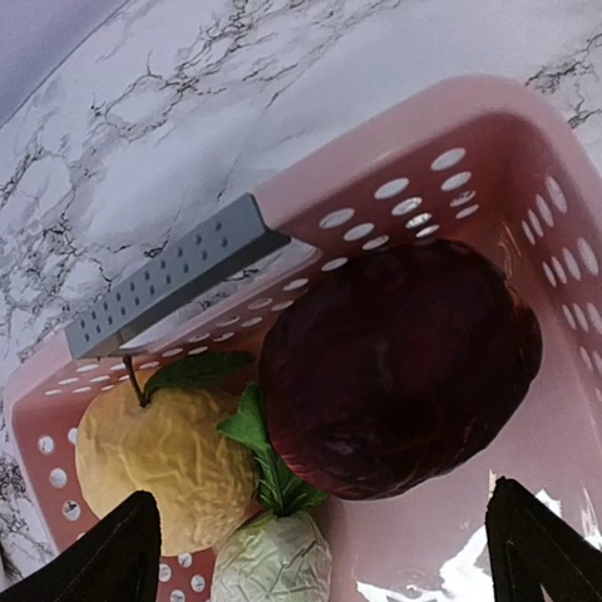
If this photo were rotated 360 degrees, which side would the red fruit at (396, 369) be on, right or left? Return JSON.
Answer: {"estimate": "right"}
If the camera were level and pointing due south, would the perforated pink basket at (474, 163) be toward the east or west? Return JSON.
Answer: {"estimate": "west"}
